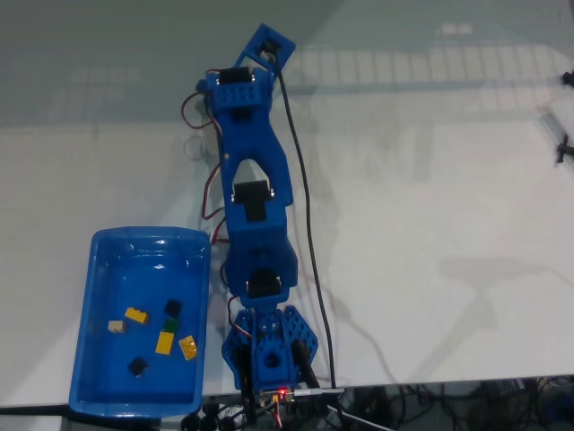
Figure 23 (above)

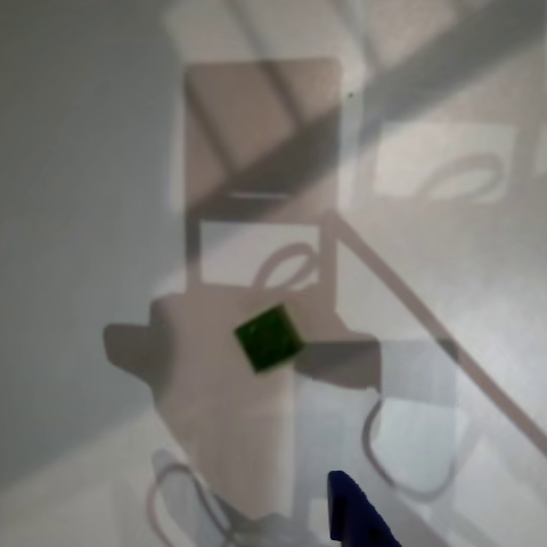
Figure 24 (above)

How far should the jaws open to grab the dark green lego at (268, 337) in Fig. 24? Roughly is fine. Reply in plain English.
Side to side, the width of the dark green lego at (268, 337) in Fig. 24 is about 2 cm.
